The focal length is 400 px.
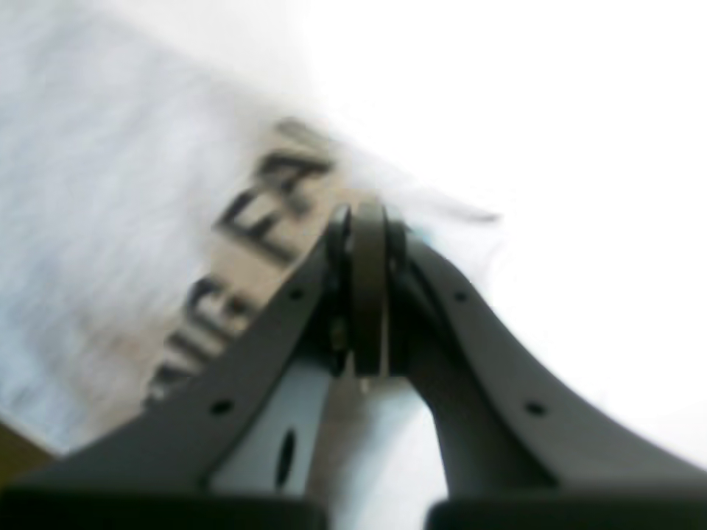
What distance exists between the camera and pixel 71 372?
0.206 metres

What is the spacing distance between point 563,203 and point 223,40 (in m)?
0.154

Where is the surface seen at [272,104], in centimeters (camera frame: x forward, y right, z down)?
(17.1, -3.4, -6.7)

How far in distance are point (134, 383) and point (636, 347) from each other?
8.65 inches

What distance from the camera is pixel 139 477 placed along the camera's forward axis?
4.7 cm

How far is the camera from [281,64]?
16.8 cm

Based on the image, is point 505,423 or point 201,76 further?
point 201,76

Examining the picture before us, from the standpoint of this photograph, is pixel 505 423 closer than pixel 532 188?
Yes

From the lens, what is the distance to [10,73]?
20.7 cm

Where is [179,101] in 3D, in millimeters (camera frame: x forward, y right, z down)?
(181, -76, -72)

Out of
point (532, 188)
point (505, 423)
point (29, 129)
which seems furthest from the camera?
point (29, 129)

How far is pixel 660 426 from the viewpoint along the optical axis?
150mm

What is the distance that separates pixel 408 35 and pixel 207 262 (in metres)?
0.125

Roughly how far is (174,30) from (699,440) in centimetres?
27.3

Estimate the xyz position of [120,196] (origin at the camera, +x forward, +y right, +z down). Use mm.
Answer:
(195, -108, -32)

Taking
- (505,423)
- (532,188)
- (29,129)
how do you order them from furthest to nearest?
1. (29,129)
2. (532,188)
3. (505,423)

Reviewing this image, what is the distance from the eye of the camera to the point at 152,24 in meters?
0.182

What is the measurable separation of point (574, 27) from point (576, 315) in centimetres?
10.5

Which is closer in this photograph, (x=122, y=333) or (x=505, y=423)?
(x=505, y=423)

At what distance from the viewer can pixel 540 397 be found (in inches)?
2.29

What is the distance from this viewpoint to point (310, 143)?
0.549ft

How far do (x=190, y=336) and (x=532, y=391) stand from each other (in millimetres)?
164

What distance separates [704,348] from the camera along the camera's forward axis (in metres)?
0.142
